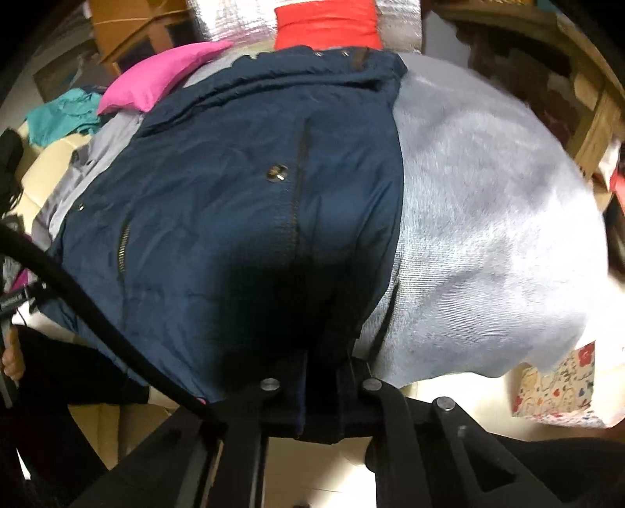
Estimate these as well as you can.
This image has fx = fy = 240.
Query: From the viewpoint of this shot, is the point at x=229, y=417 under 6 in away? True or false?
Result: true
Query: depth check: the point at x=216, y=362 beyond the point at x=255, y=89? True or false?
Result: false
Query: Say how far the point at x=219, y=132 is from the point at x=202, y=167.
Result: 2 in
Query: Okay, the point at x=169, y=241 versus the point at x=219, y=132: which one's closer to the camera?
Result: the point at x=169, y=241
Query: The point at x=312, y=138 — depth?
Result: 6 in
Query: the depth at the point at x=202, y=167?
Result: 7 in
